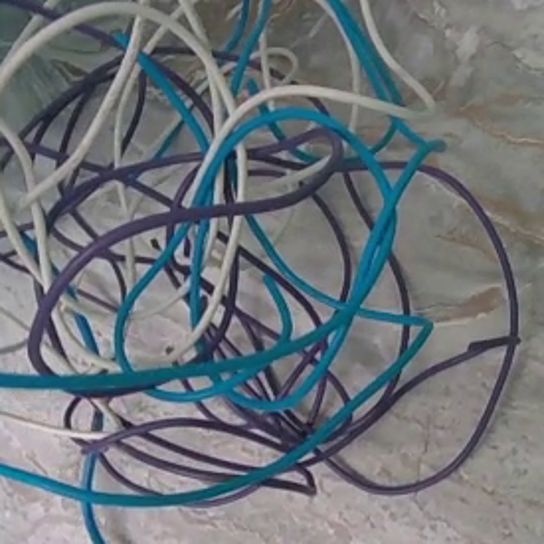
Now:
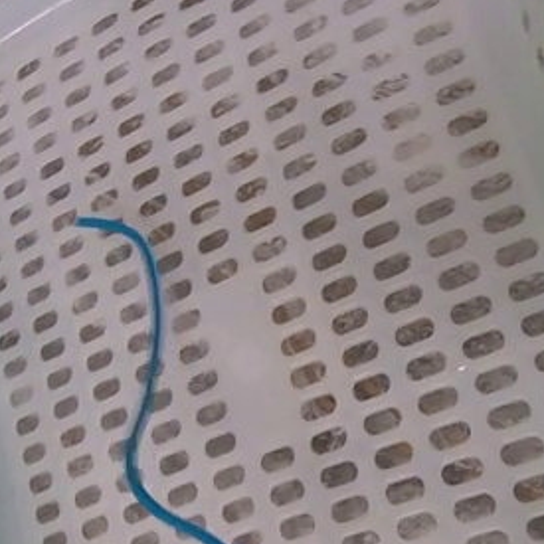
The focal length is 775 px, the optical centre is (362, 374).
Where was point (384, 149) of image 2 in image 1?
out of view
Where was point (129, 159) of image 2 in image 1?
out of view
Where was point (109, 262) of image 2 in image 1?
out of view
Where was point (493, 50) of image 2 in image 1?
out of view
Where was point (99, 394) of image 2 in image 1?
out of view
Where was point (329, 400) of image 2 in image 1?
out of view
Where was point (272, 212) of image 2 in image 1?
out of view
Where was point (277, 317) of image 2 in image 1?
out of view
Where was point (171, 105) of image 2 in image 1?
out of view
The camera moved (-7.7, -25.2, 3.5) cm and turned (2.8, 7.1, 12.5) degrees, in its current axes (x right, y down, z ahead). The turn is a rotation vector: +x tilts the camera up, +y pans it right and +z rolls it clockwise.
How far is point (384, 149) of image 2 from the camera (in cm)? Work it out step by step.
Same point in image 1: out of view, so can't triangulate
Estimated depth: about 20.9 cm
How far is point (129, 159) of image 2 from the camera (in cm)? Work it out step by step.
Same point in image 1: out of view, so can't triangulate
Estimated depth: about 23.7 cm
